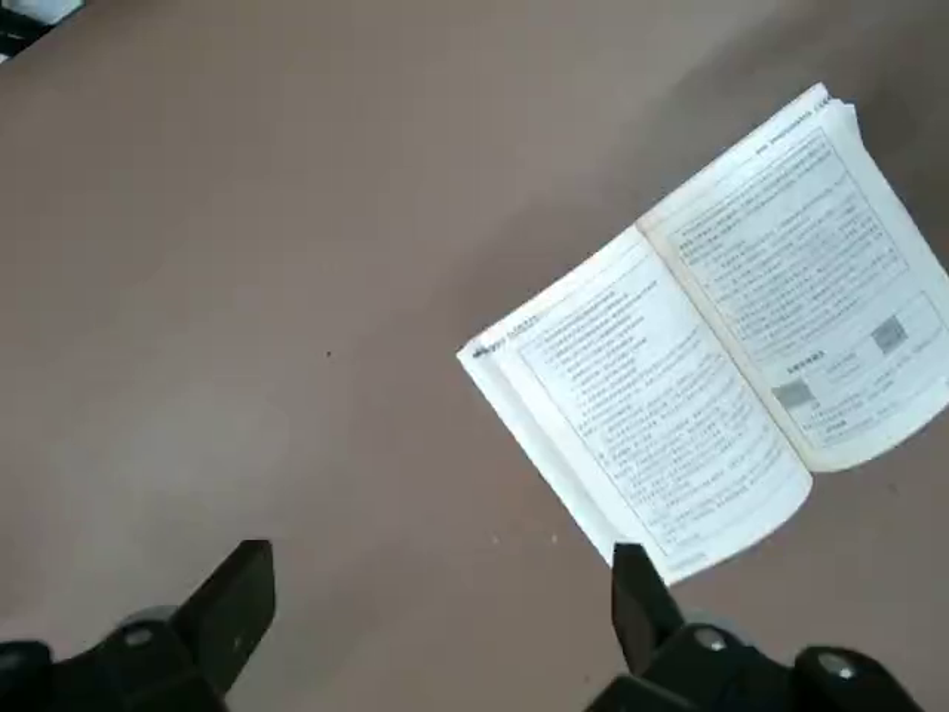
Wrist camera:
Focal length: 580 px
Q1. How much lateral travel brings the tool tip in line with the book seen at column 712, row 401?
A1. right 17.0 cm

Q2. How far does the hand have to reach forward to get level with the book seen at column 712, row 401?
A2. 25.4 cm

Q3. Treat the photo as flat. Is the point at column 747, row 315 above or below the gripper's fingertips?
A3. above

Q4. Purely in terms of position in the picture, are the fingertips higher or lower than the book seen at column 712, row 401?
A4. lower

